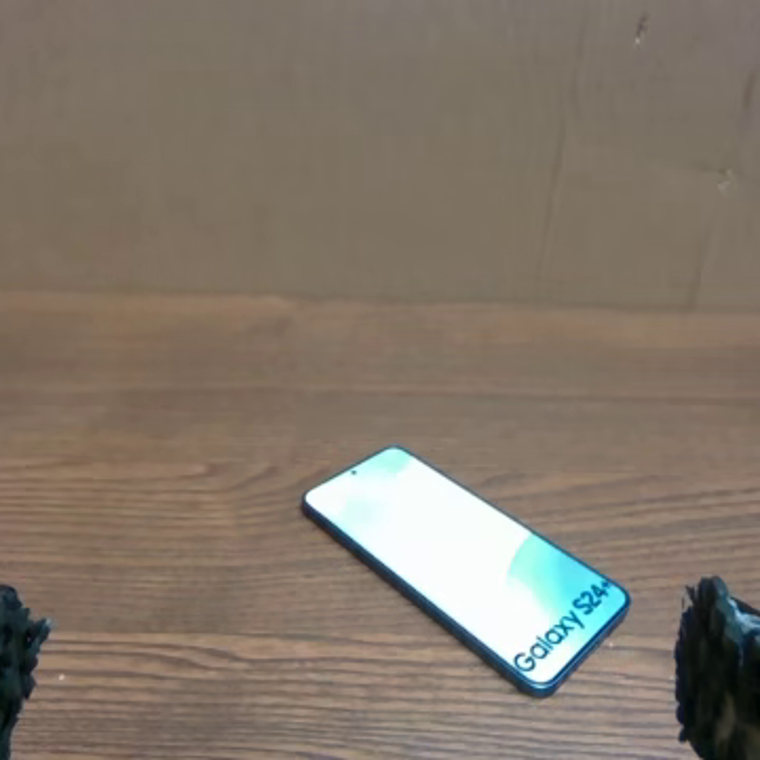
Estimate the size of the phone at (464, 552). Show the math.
Real span ~ 15.5 cm
Endpoints: (356, 464), (588, 652)
Apparent span = sqrt((588 - 356)**2 + (652 - 464)**2) = 299 px
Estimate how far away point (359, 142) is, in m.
0.565
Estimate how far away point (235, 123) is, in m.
0.558
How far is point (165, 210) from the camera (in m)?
0.591
